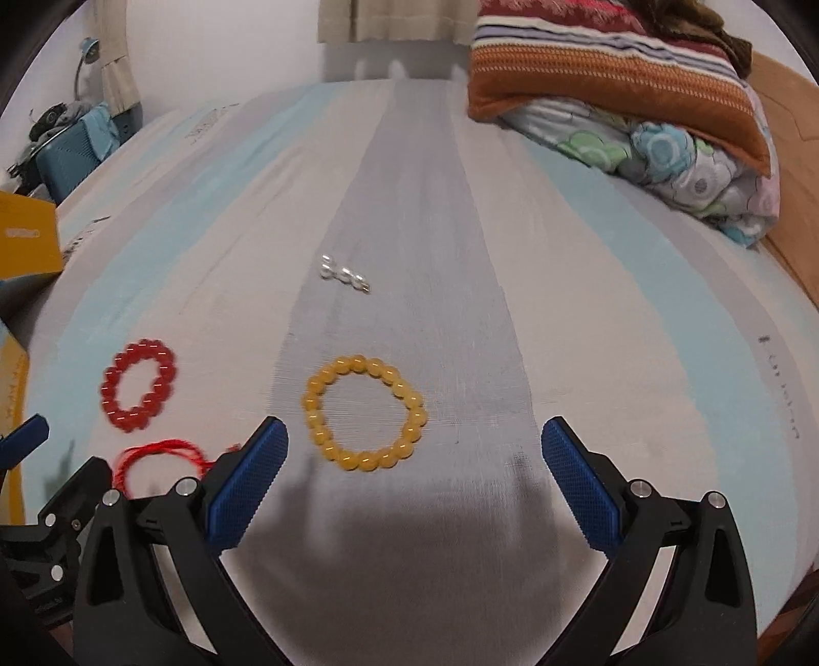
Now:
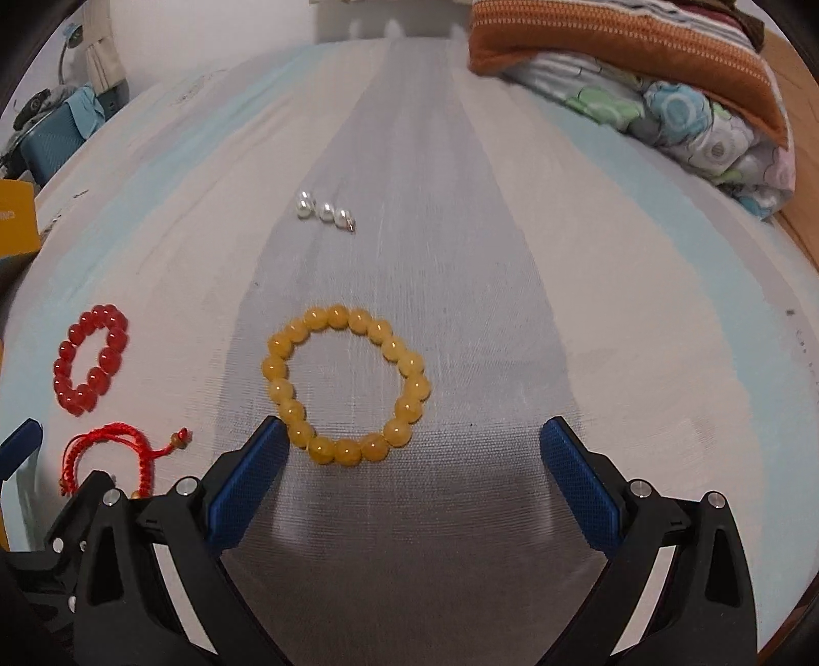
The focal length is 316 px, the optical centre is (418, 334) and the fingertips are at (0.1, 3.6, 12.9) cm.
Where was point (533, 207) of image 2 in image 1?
[515, 265]
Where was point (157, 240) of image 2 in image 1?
[195, 284]
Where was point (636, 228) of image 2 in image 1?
[607, 277]
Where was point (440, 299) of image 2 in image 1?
[436, 351]
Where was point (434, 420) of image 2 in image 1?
[430, 440]
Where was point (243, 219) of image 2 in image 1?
[274, 274]
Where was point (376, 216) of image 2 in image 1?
[386, 280]
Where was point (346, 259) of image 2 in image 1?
[363, 317]
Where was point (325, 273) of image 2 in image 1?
[347, 328]
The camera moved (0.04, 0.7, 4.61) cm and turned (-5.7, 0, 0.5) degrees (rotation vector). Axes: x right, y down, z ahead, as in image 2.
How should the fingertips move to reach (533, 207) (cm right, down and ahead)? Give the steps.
Match in image 1: (515, 265)
Lens distortion: too large to triangulate
Estimated depth ≈ 19.5 cm
Right of the camera ≈ 7.9 cm
Down from the camera ≈ -8.7 cm
From the fingertips = (right, down, depth) − fingertips = (7.9, -8.7, 19.5) − (0.1, 3.6, 12.9) = (7.8, -12.3, 6.6) cm
Would closing now pinch that exact spot? no
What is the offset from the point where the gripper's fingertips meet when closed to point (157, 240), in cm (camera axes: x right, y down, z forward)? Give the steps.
Match in image 1: (195, 284)
Lens distortion: too large to triangulate
Estimated depth ≈ 16.3 cm
Right of the camera ≈ -18.9 cm
Down from the camera ≈ -6.8 cm
From the fingertips = (right, down, depth) − fingertips = (-18.9, -6.8, 16.3) − (0.1, 3.6, 12.9) = (-19.0, -10.4, 3.4) cm
Would closing now pinch that exact spot? no
